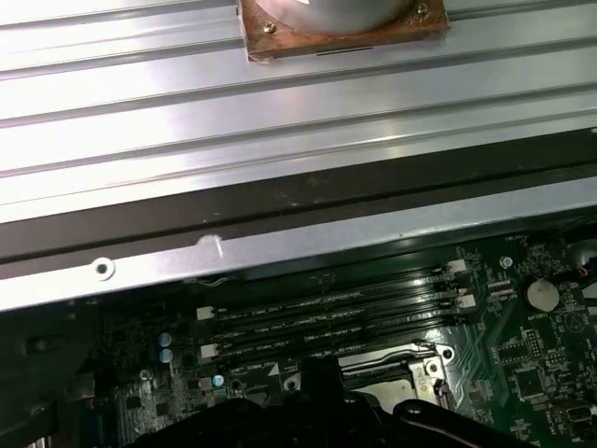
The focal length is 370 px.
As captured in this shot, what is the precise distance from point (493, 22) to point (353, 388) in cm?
29.8

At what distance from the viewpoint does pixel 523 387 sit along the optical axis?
0.723ft

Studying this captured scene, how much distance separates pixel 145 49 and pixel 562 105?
0.320m

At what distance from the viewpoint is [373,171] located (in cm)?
8.3

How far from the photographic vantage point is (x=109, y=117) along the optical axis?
261 millimetres

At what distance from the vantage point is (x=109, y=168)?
25.4cm

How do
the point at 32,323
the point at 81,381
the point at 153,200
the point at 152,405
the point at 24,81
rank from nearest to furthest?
the point at 153,200 → the point at 32,323 → the point at 81,381 → the point at 152,405 → the point at 24,81

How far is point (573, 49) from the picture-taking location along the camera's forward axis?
292 mm

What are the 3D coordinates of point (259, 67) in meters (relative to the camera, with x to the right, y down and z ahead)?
(-0.029, -0.123, 0.280)

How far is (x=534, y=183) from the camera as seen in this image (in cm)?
8.6

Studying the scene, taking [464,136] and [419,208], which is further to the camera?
[464,136]

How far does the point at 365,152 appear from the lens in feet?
0.874

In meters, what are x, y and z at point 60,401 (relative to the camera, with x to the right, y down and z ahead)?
(-0.120, 0.087, 0.184)

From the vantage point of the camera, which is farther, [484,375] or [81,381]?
[484,375]

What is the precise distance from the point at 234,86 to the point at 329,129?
78 millimetres

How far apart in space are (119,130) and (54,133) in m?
0.045

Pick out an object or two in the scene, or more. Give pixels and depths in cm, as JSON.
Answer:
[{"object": "copper-coloured plate", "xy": [334, 43], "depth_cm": 28.0}]

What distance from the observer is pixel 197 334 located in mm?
219
